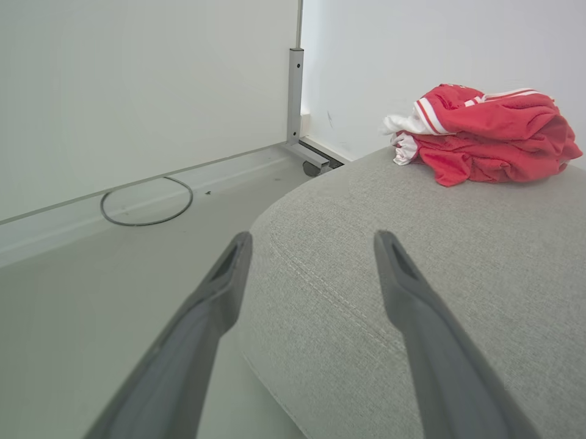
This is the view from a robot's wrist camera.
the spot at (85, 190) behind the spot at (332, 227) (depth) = 0.420 m.
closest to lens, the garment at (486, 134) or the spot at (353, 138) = The garment at (486, 134).
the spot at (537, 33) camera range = 0.572 m.
